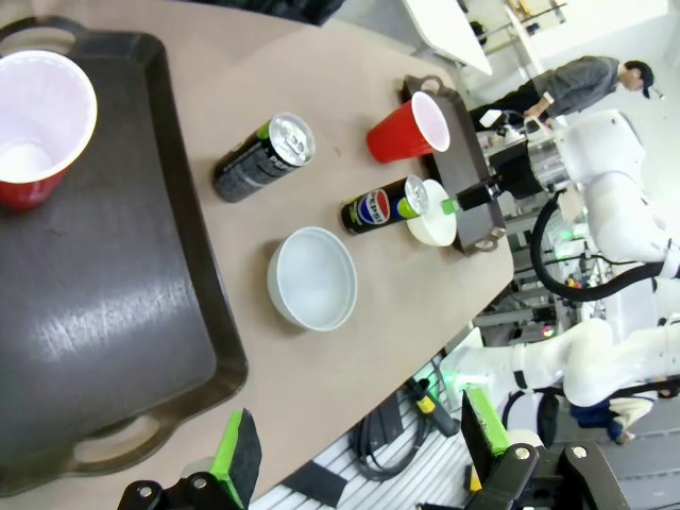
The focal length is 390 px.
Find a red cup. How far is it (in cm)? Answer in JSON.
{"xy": [414, 132], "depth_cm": 53.2}
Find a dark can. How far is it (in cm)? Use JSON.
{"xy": [282, 146], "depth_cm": 32.7}
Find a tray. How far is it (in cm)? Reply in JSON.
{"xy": [119, 334], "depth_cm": 30.7}
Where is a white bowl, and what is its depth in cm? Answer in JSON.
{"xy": [312, 273], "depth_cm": 47.1}
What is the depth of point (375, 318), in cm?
55.6
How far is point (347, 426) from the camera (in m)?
0.48
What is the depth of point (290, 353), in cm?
44.9
